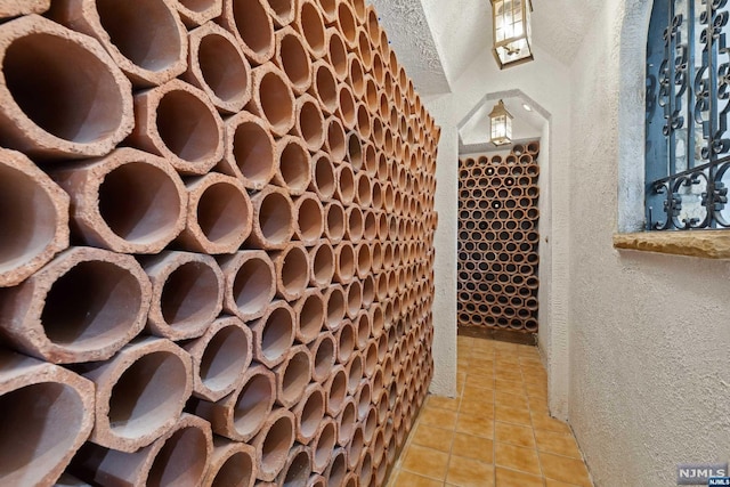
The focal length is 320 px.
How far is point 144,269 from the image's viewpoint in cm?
47

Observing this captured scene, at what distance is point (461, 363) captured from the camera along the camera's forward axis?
3004mm

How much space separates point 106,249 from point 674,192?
155 cm

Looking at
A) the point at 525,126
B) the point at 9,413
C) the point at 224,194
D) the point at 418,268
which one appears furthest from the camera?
the point at 525,126

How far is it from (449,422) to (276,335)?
173 cm

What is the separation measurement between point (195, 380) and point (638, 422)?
4.50ft

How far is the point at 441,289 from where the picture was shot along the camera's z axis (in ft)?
7.72

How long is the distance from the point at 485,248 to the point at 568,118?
1.94 meters

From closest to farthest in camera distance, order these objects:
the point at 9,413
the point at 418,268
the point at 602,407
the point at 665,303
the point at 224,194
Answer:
the point at 9,413 → the point at 224,194 → the point at 665,303 → the point at 602,407 → the point at 418,268

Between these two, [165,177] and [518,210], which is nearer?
[165,177]

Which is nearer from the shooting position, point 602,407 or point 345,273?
point 345,273

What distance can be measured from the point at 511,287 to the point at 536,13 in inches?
106

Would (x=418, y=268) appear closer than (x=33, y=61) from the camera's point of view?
No

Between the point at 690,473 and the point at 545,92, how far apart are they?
2.13 meters

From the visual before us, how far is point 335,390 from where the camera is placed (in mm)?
1045

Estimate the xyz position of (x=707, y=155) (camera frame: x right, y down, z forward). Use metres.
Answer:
(0.98, -0.25, 0.92)

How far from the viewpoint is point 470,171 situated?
12.6ft

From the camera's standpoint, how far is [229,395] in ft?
1.98

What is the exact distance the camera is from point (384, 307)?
1.43m

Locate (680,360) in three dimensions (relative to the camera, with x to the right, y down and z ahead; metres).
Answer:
(0.83, 0.31, 0.85)

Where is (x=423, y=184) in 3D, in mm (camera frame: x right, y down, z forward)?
(368, -371, 2023)

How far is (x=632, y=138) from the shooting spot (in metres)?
1.27

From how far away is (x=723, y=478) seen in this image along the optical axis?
0.71 meters
